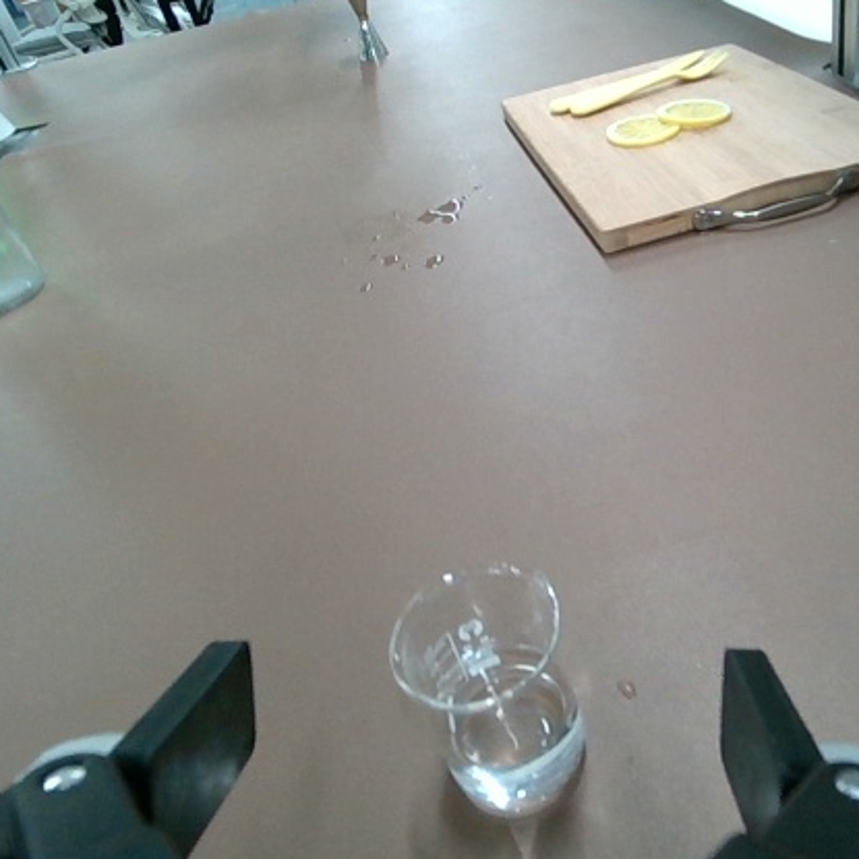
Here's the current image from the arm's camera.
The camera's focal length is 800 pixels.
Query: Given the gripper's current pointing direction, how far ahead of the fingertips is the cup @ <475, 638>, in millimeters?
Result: 119 millimeters
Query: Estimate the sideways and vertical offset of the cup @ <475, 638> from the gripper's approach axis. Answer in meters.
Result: Left: 0.014 meters and down: 0.050 meters
